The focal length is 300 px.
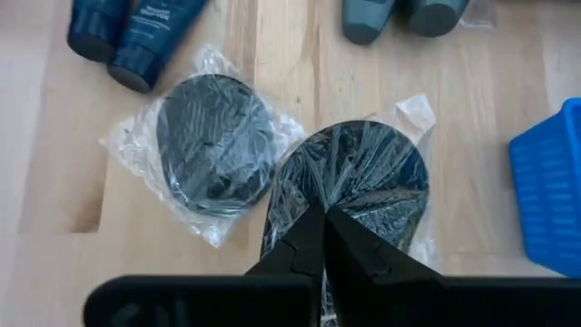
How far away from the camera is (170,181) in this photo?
0.189m

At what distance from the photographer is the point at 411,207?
0.112 meters

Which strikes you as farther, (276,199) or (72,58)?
(72,58)

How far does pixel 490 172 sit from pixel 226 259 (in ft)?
0.677

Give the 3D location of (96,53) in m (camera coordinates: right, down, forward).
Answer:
(-0.124, -0.070, 0.185)

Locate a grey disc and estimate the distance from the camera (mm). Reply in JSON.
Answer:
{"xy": [363, 182], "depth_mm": 108}

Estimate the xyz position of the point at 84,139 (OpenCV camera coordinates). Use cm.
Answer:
(-13.8, -1.6, 19.4)

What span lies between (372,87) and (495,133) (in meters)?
0.104

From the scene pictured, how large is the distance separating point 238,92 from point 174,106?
0.144ft

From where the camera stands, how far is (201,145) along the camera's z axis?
190 mm

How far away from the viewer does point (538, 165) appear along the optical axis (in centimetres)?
19.1

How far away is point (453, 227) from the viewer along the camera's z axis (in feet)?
0.703

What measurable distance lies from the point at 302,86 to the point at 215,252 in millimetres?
131

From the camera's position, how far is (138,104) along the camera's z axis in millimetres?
200

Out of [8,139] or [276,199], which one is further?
[8,139]

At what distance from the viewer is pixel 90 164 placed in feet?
0.641

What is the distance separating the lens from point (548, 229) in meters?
0.186

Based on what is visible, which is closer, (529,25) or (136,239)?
(136,239)
